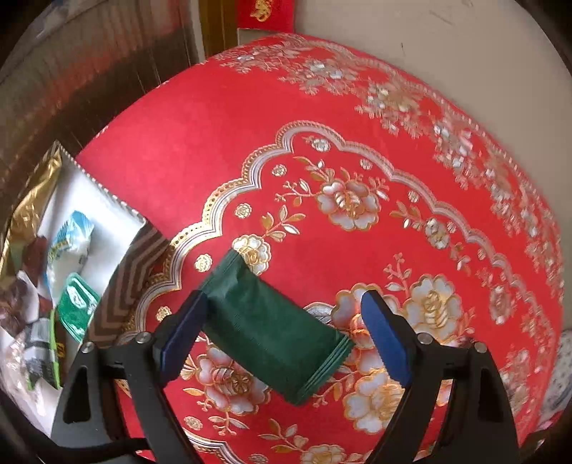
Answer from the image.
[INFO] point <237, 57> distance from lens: 25.0 cm.
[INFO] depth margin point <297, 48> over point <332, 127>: 8.7 cm.
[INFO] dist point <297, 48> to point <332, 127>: 23.9 cm.
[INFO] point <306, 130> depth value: 18.5 cm.
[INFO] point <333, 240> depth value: 14.6 cm.
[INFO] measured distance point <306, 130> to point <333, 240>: 10.8 cm.
